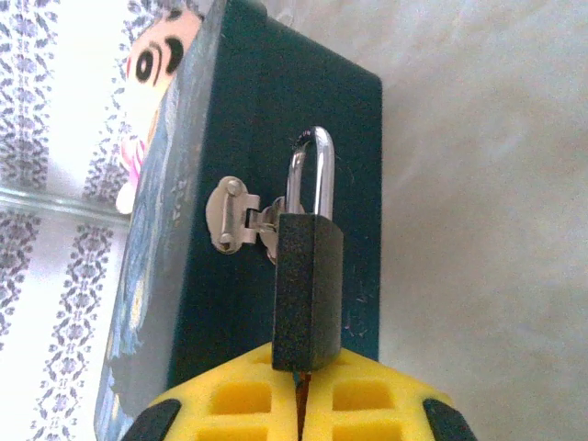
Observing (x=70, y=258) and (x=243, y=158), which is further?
(x=70, y=258)

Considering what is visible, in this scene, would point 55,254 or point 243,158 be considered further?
point 55,254

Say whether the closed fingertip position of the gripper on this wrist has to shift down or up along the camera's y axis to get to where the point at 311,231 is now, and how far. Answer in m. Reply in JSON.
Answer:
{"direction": "up", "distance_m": 0.034}

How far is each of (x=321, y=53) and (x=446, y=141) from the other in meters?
0.06

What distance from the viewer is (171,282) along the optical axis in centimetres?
10.6

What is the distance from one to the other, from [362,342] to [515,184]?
0.230 feet

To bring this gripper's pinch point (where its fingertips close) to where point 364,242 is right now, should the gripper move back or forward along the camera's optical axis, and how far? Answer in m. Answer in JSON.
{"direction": "forward", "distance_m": 0.041}

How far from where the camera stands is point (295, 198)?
0.11 m

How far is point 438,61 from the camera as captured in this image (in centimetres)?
13.4

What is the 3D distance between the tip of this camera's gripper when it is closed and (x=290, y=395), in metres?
0.03

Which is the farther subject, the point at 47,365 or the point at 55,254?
the point at 55,254

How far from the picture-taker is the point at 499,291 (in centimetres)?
9.9

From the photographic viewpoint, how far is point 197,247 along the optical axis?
0.10m

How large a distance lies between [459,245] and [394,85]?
7.7cm

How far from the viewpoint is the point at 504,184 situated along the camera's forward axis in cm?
10.3

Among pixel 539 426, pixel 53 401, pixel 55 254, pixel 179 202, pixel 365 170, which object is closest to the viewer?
pixel 539 426

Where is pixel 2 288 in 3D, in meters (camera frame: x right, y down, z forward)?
(-0.520, 0.115, 0.637)

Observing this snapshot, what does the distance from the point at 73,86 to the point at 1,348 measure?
1.491 ft

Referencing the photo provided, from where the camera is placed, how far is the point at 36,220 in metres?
0.71

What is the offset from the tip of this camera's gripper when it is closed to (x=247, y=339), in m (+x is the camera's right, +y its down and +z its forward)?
(-0.014, -0.002, 0.012)

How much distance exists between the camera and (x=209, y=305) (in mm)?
100

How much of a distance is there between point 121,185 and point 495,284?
0.73 metres

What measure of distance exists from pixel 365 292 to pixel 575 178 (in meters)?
0.07

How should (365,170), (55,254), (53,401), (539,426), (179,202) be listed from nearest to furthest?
1. (539,426)
2. (179,202)
3. (365,170)
4. (53,401)
5. (55,254)

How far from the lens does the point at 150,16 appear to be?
1.374 ft

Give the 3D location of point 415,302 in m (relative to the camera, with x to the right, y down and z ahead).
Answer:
(0.041, 0.026, 0.122)

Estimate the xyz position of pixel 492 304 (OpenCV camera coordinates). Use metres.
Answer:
(0.055, 0.022, 0.099)
